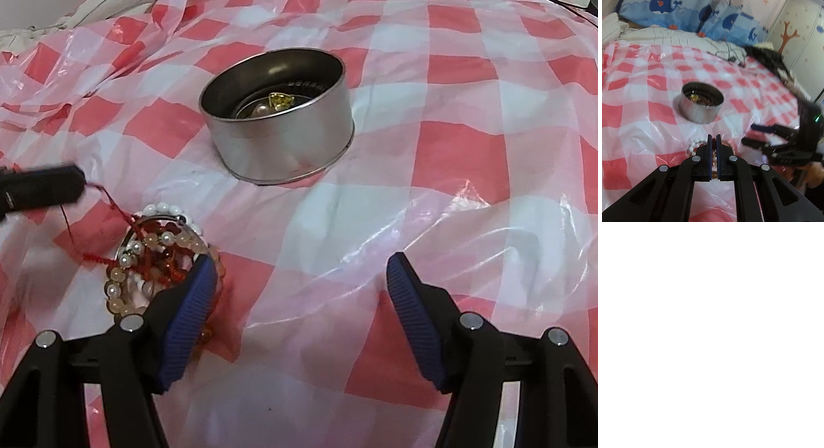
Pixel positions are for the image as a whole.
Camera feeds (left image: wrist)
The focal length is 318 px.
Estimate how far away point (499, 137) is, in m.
0.162
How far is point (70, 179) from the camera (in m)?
0.122
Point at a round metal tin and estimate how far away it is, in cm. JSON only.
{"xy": [278, 141], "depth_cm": 17.4}
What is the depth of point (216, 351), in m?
0.130
